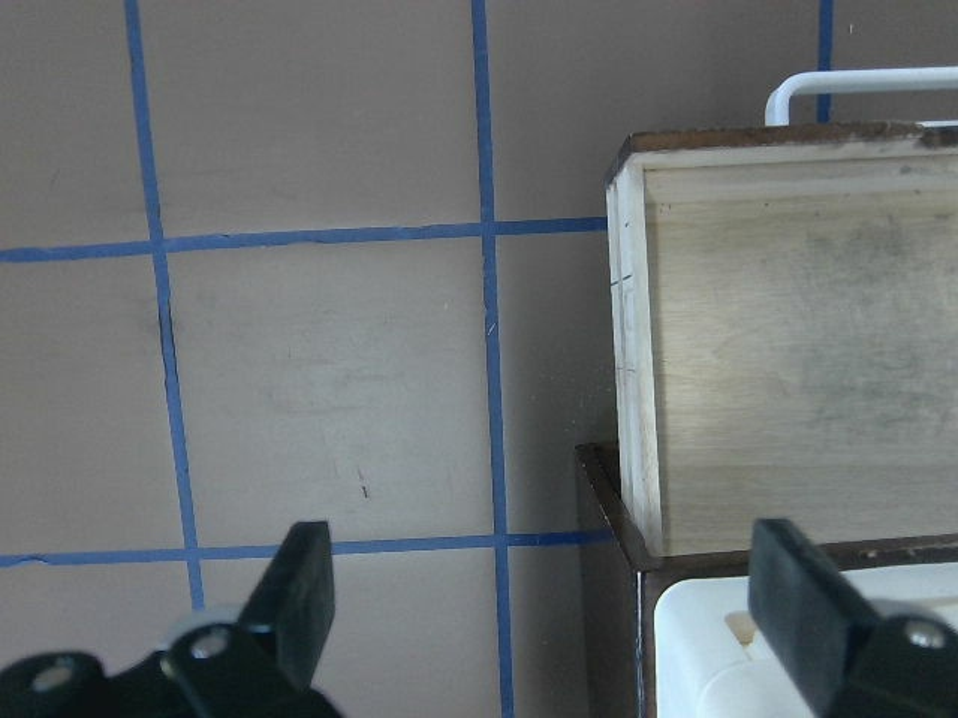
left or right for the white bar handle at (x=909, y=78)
Right.

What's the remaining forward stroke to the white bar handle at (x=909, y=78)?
Approx. 23.9 cm.

